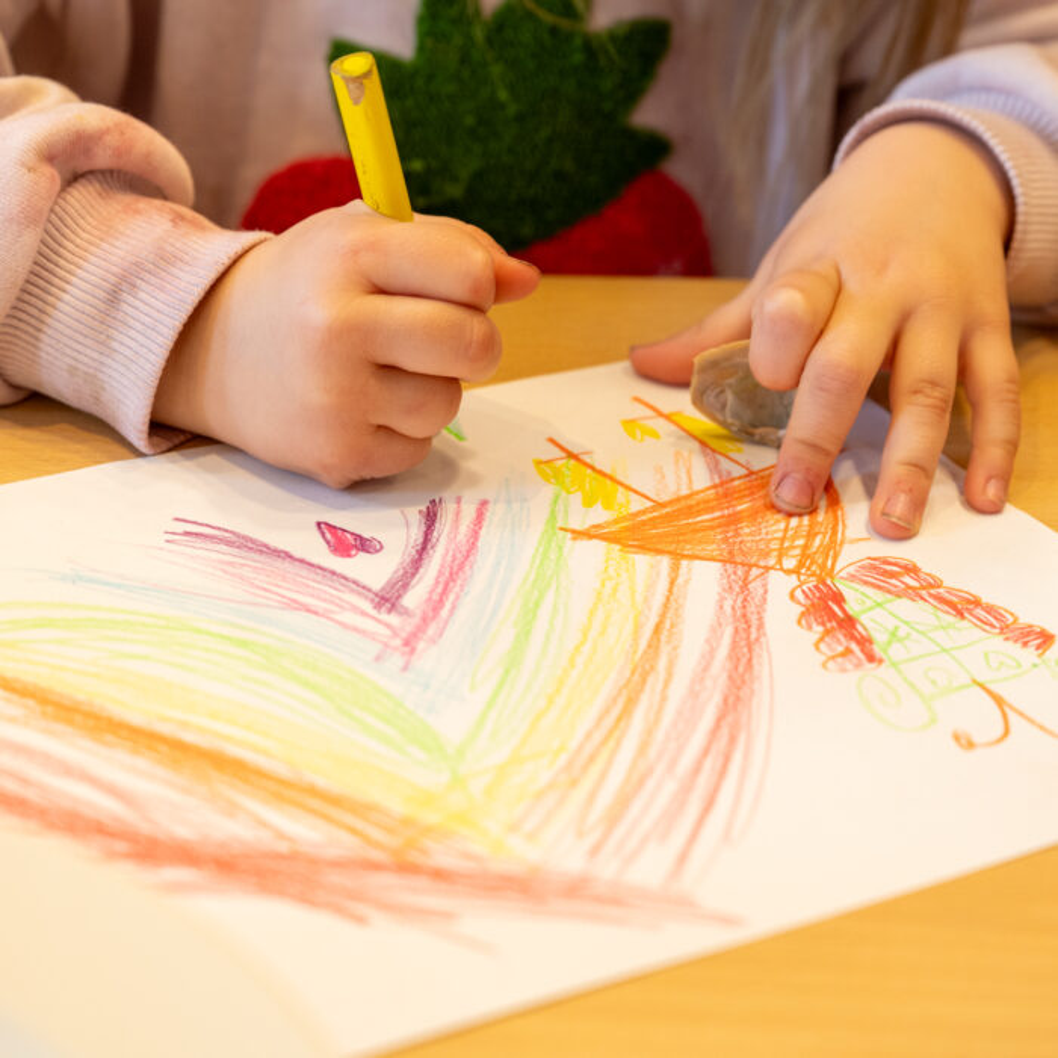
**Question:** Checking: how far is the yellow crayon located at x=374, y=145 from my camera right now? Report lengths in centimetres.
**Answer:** roughly 38.0 centimetres

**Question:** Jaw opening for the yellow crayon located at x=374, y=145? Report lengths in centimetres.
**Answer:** roughly 1.1 centimetres

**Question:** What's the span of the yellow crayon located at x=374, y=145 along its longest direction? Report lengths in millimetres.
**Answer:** roughly 98 millimetres

